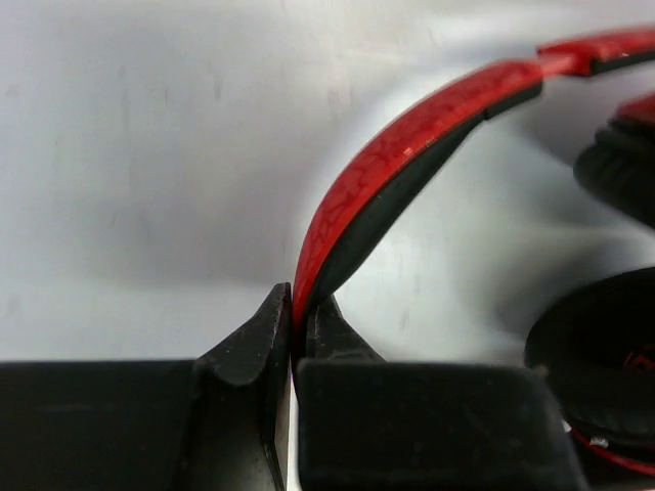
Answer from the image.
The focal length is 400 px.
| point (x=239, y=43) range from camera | 5.6 in. |
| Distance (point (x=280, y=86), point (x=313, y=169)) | 1.3 in. |
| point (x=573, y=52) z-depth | 3.7 in. |
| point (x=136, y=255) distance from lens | 6.6 in. |
